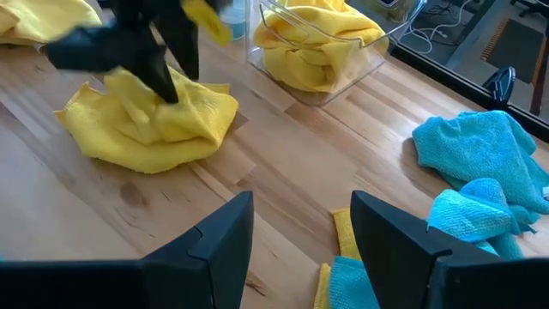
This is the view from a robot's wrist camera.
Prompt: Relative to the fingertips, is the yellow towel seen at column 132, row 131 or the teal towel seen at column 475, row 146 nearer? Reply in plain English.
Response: From the fingertips, the nearer of the yellow towel seen at column 132, row 131 and the teal towel seen at column 475, row 146 is the yellow towel.

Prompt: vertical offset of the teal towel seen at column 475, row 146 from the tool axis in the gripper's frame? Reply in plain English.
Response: The up/down offset of the teal towel seen at column 475, row 146 from the tool axis, in the gripper's frame, is 0.055 m down.

